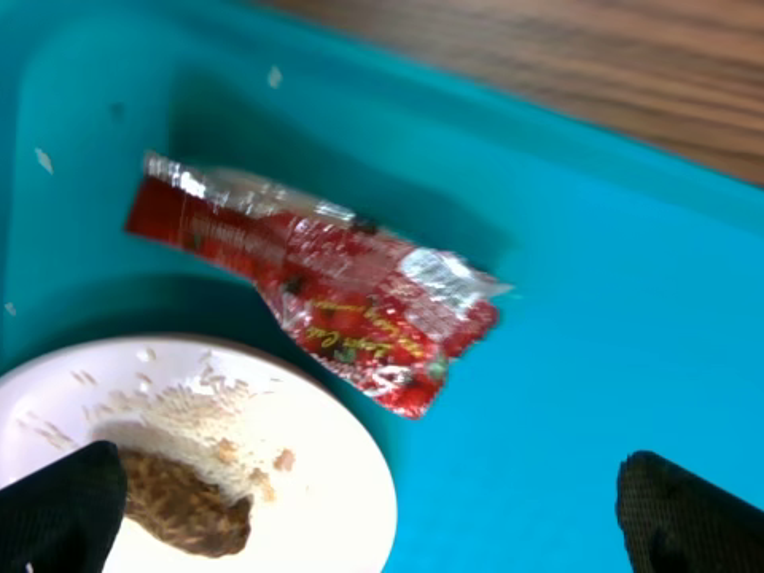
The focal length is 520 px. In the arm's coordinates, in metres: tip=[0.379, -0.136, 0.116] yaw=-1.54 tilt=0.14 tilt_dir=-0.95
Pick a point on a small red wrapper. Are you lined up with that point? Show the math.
Small red wrapper: at (378, 301)
Where the gripper would land: (343, 294)
Gap right in the picture ≈ 0.012 m
Gap up in the picture ≈ -0.003 m
Picture right, in the arm's axes = (cos(yaw), sin(yaw)) = (cos(-1.54), sin(-1.54)) = (0.031, -1.000)
Picture up, in the arm's axes = (-sin(yaw), cos(yaw)) = (1.000, 0.031)
Move = gap right × picture right + gap up × picture up = 0.012 × (0.031, -1.000) + (-0.003) × (1.000, 0.031) = (-0.003, -0.012) m
New position = tip + move = (0.379, -0.136) + (-0.003, -0.012) = (0.376, -0.148) m
Distance to move = √((-0.003)² + (-0.012)²) = 0.012 m
Lined up (within 0.02 m)? 0.012 < 0.02, so yes
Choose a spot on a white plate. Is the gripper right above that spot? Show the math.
White plate: at (51, 406)
Where the gripper would land: (343, 294)
Gap right in the picture ≈ -0.119 m
Gap up in the picture ≈ -0.058 m
Picture right, in the arm's axes = (cos(yaw), sin(yaw)) = (cos(-1.54), sin(-1.54)) = (0.031, -1.000)
Picture up, in the arm's axes = (-sin(yaw), cos(yaw)) = (1.000, 0.031)
Move = gap right × picture right + gap up × picture up = -0.119 × (0.031, -1.000) + (-0.058) × (1.000, 0.031) = (-0.062, 0.117) m
New position = tip + move = (0.379, -0.136) + (-0.062, 0.117) = (0.317, -0.019) m
Distance to move = √((-0.062)² + 0.117²) = 0.132 m
Lined up (within 0.02 m)? 0.132 ≥ 0.02, so no
